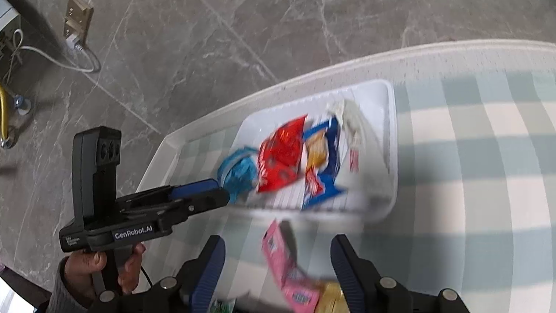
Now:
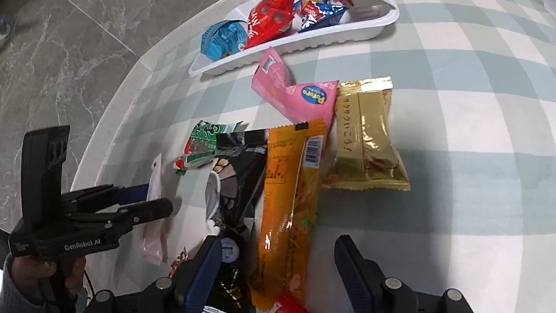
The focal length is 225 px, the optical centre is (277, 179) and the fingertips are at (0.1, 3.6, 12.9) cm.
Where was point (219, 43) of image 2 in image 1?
[233, 182]
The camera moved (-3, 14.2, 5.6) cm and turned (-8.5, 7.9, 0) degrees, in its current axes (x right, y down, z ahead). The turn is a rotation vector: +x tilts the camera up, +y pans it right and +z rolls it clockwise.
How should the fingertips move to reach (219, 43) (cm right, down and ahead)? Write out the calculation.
Same point in image 1: (233, 182)
Lens distortion: too large to triangulate
Depth ≈ 25.4 cm
Right of the camera ≈ -7.8 cm
Down from the camera ≈ -18.1 cm
From the fingertips = (right, down, depth) − fingertips = (-7.8, -18.1, 25.4) − (0.1, 3.6, 12.9) = (-7.9, -21.7, 12.5) cm
Between the fingers? no
